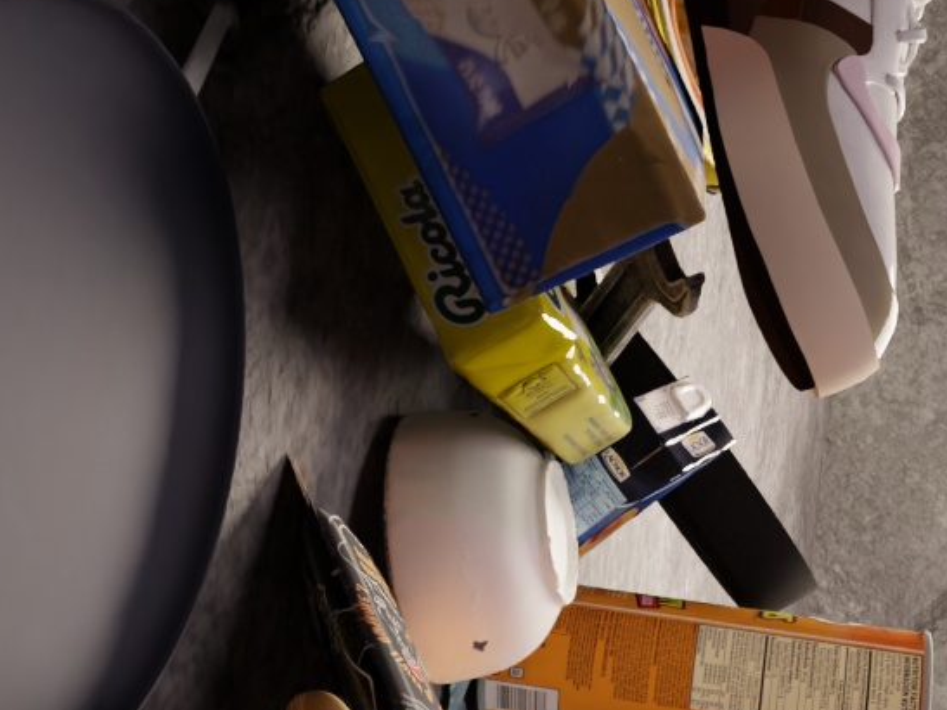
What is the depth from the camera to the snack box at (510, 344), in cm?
62.1
